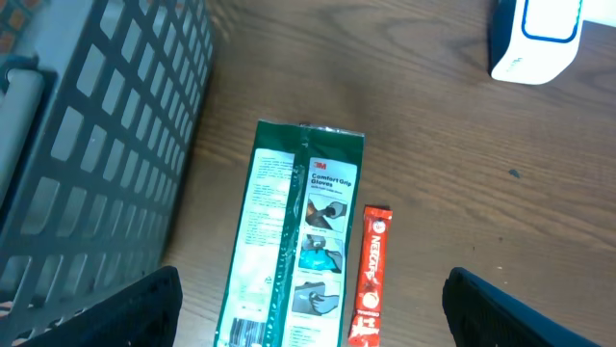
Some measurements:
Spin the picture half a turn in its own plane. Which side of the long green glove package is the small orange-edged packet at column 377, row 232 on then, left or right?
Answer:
Left.
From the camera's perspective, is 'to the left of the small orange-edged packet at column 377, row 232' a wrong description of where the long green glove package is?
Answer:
No.
